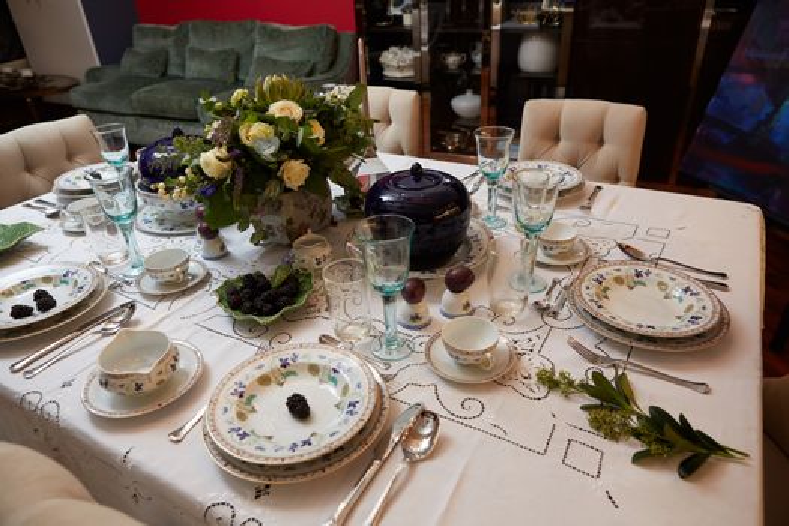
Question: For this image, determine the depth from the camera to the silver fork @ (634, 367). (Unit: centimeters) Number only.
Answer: 95.5

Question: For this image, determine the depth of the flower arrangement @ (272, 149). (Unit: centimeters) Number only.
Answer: 113.0

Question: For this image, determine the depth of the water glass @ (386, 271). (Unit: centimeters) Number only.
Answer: 96.4

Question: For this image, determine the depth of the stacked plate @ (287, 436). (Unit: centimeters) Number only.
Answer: 87.2

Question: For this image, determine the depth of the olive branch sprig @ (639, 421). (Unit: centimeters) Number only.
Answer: 85.6

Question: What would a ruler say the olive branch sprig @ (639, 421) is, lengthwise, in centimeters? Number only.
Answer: 26.7

